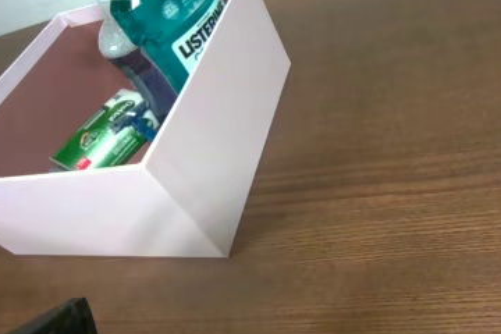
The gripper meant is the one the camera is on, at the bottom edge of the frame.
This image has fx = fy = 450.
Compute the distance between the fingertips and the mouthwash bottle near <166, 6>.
Around 22.8 centimeters
